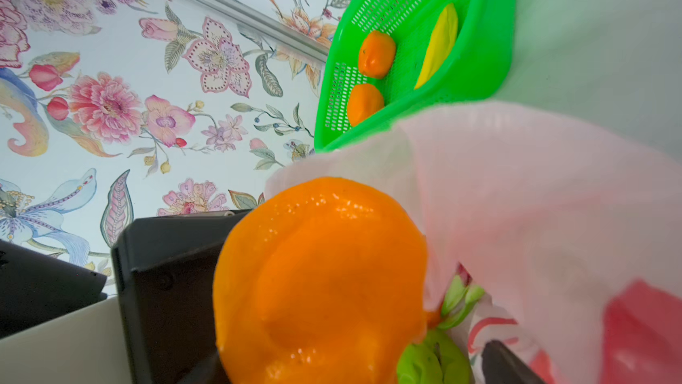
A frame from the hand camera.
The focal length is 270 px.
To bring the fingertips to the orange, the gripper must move 0.009 meters left, 0.031 meters up and 0.006 meters back.
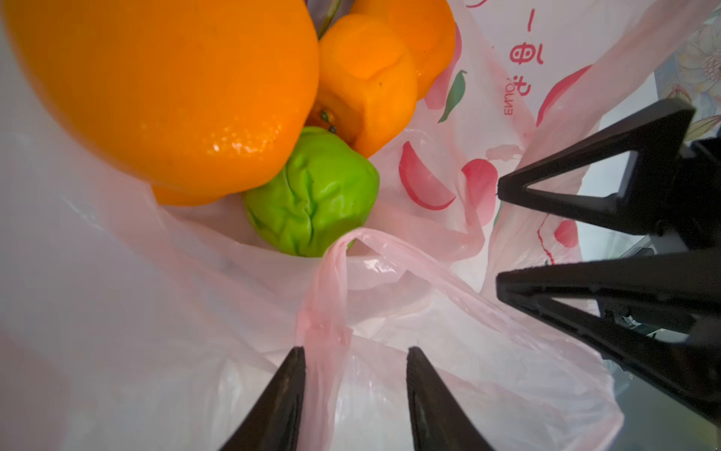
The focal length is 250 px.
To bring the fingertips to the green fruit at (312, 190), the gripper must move 0.018 meters left, 0.048 meters up and 0.045 meters forward.
